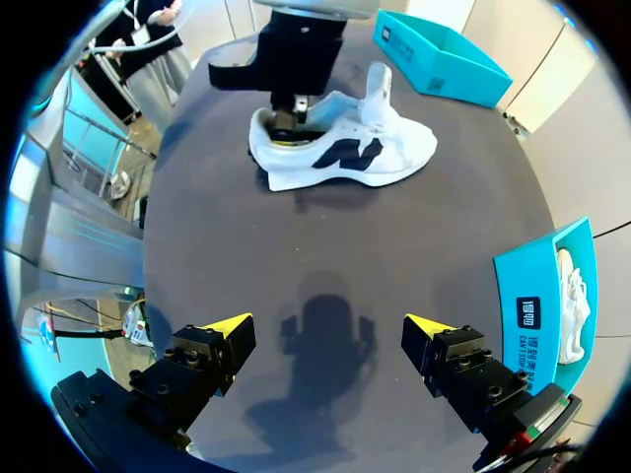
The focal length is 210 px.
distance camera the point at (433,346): 7.2 cm
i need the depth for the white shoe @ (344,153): 24.4 cm
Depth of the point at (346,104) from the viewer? 22.8 cm
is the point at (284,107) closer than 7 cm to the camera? no
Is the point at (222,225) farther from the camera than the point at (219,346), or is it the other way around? the point at (222,225)
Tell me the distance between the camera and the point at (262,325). 26.6 cm
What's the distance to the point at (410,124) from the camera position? 27.4 cm
